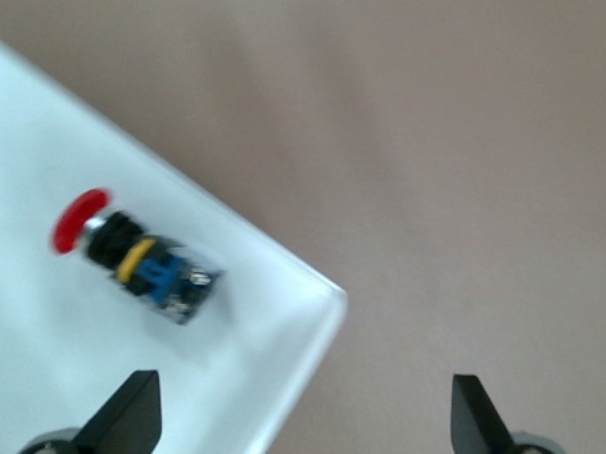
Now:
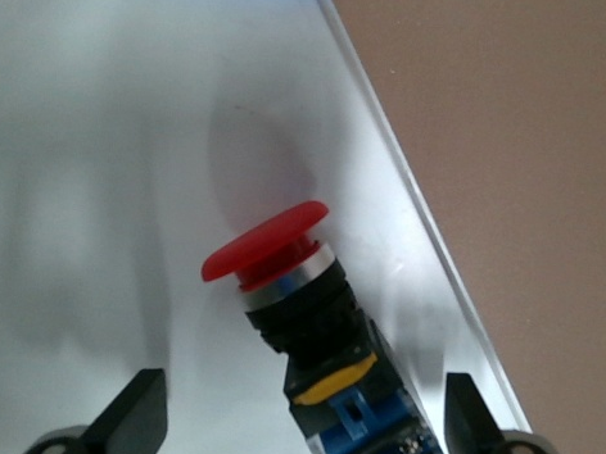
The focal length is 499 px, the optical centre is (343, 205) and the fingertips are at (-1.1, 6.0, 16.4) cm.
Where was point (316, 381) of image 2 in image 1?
[123, 264]
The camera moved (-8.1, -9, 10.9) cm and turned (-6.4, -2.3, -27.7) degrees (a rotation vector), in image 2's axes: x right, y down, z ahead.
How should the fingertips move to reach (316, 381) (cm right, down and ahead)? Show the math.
Same point in image 1: (123, 264)
Lens distortion: small
Without the rotation = (123, 264) rotated by (6.4, 2.3, 27.7) degrees = (156, 107)
Disparity in y = 107 − 381 = -274 px
Pixels from centre = 107 − 205 = -98 px
Depth = (focal length × move down − pixels from centre × move ahead) ÷ disparity = (499 × (-9) − (-98) × 10.9) ÷ (-274) = (-4491 − (-1068.2)) ÷ (-274) = -3422.8 ÷ (-274) = 12.5 cm
Right of the camera = (x − centre x) × depth ÷ focal length = (316 − 343) × 12.5 ÷ 499 = -0.7 cm
Down from the camera = (y − centre y) × depth ÷ focal length = (381 − 205) × 12.5 ÷ 499 = 4.4 cm
From the fingertips = (right, down, depth) − fingertips = (-0.7, 4.4, 12.5) − (-1.1, 6.0, 16.4) = (0.4, -1.6, -3.9) cm
Between the fingers? no
